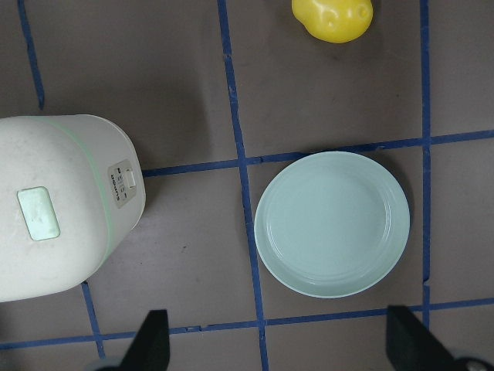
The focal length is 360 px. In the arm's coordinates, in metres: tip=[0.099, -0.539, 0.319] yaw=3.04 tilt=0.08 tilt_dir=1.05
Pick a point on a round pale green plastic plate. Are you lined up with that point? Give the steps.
Round pale green plastic plate: pixel (332, 226)
Where the gripper would land: (266, 191)
Offset right in the image: about 0.088 m
Offset up in the image: about -0.052 m
Image right, in the arm's axes = (cos(yaw), sin(yaw)) = (cos(3.04), sin(3.04)) = (-0.995, 0.101)
Image up, in the arm's axes = (-sin(yaw), cos(yaw)) = (-0.101, -0.995)
Move = offset right * image right + offset up * image up = 0.088 * (-0.995, 0.101) + (-0.052) * (-0.101, -0.995) = (-0.082, 0.061) m
New position = tip + move = (0.099, -0.539) + (-0.082, 0.061) = (0.017, -0.478) m
Distance to move = sqrt((-0.082)^2 + 0.061^2) = 0.102 m
Lined up (within 0.02 m)? 0.102 >= 0.02, so no
